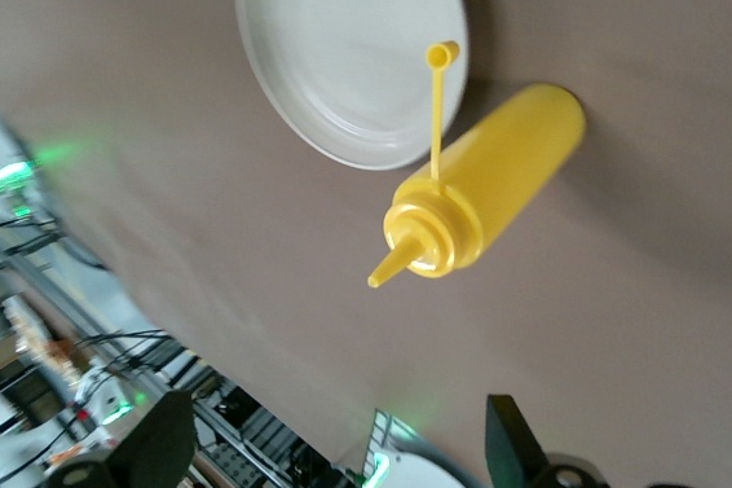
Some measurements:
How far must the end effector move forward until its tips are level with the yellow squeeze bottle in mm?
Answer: The yellow squeeze bottle: 50 mm.
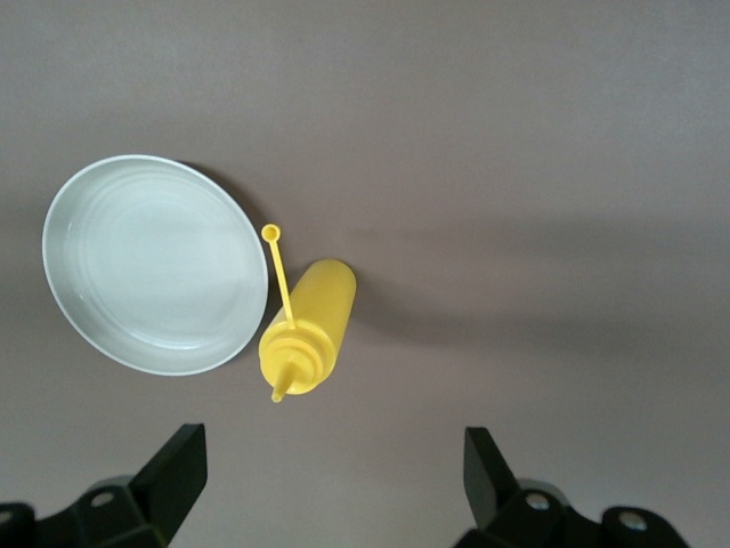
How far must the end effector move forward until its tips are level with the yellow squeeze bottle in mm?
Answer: The yellow squeeze bottle: 93 mm.
